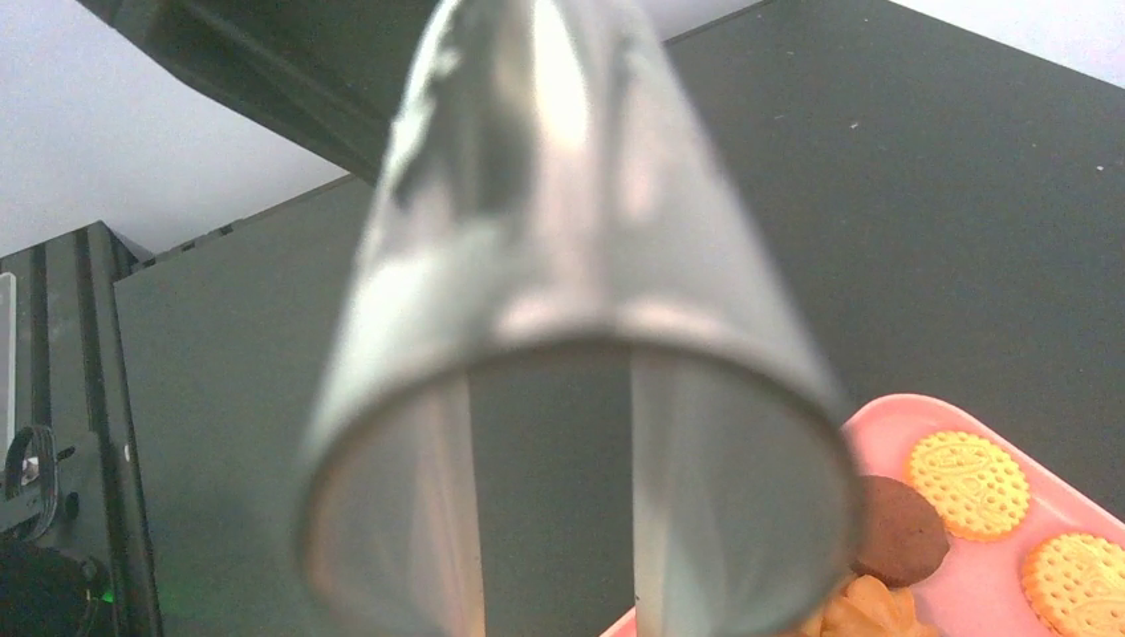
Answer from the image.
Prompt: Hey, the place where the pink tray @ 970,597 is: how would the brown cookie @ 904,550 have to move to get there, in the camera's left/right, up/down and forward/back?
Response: right by 2.8 cm, down by 2.0 cm, forward by 0.2 cm

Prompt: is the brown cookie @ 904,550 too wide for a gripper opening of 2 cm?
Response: yes

